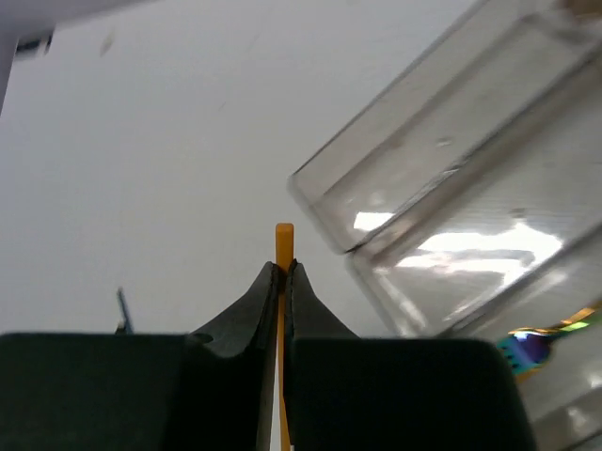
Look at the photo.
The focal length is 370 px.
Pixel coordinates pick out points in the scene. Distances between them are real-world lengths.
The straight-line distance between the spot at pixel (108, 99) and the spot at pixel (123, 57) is 6 cm.
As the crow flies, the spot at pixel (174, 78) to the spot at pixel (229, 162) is 15 cm.
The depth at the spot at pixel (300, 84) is 37 cm.
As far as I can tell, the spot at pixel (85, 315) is 46 cm from the camera.
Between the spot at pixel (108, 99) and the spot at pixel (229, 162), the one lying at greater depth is the spot at pixel (108, 99).
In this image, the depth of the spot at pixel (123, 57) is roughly 51 cm.
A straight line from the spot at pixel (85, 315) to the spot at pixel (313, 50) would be 41 cm long.
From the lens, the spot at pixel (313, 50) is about 37 cm away.
